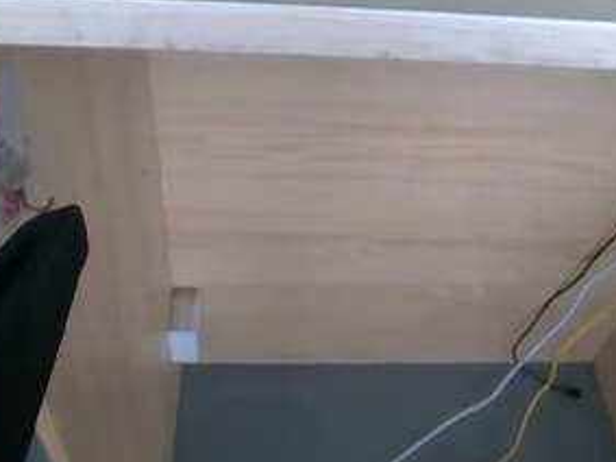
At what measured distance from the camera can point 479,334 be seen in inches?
46.51

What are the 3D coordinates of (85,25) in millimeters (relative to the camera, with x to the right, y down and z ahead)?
(-75, -69, 247)

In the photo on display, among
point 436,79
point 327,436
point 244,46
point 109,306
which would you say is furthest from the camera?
point 327,436

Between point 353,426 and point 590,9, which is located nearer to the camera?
point 590,9

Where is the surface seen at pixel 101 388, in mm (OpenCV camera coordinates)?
(-171, 132, 591)

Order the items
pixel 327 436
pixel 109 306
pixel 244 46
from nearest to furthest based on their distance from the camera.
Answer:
pixel 244 46 < pixel 109 306 < pixel 327 436

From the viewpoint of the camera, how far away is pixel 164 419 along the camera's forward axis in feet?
3.239

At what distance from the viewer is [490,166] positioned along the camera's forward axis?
923 mm

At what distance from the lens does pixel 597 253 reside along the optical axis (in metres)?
1.055

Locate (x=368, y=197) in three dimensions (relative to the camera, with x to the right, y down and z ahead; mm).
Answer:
(81, -42, 954)

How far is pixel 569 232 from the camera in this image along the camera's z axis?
1017 millimetres

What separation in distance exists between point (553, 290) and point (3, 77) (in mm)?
938

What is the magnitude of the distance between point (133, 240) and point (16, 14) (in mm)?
501

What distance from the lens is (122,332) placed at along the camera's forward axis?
677mm

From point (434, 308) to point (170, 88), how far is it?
55.2 cm

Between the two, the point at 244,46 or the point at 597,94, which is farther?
the point at 597,94

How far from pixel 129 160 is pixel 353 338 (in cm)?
59.5

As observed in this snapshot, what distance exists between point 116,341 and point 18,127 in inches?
12.51

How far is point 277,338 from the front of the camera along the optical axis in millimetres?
1166

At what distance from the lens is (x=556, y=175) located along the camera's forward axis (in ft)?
3.087

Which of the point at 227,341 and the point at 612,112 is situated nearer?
the point at 612,112

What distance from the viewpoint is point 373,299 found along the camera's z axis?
1108 mm

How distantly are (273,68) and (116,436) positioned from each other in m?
0.421
